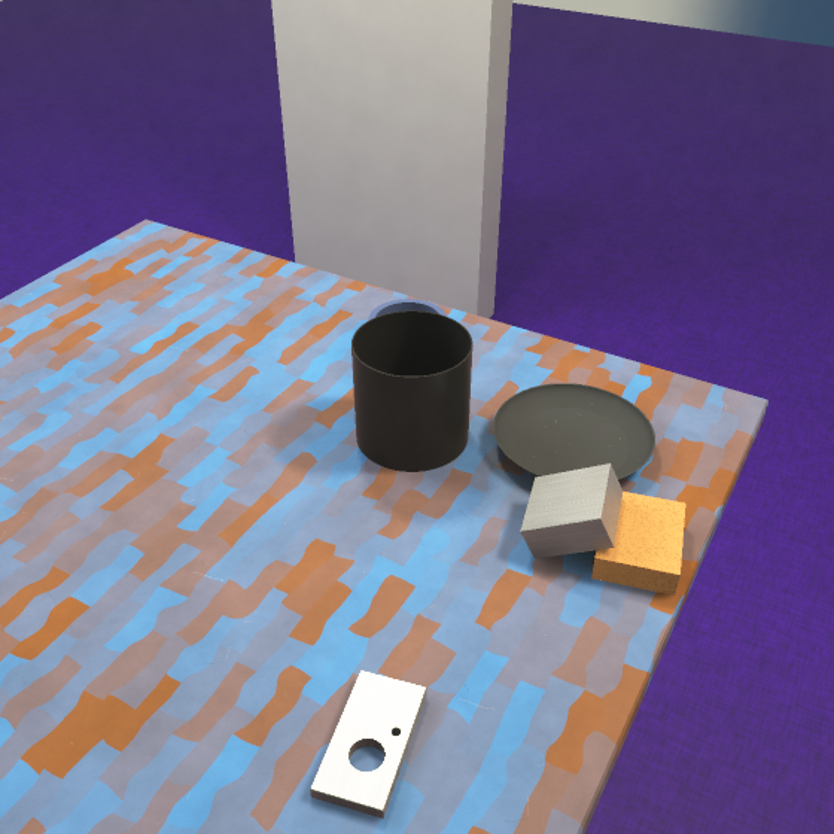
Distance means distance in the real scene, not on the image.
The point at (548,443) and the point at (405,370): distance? 6.4 inches.
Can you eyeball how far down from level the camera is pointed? 38 degrees.
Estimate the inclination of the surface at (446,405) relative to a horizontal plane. 90 degrees.
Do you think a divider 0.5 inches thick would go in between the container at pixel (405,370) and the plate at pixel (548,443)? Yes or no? Yes.
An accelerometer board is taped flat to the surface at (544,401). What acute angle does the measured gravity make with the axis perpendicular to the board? 30 degrees.
